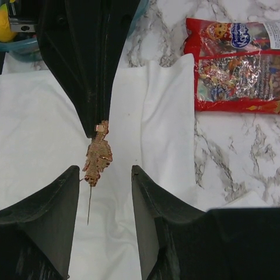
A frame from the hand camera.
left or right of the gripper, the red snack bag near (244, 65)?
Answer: right
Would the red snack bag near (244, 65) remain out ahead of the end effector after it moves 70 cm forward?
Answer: No
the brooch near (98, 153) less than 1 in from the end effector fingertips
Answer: Yes
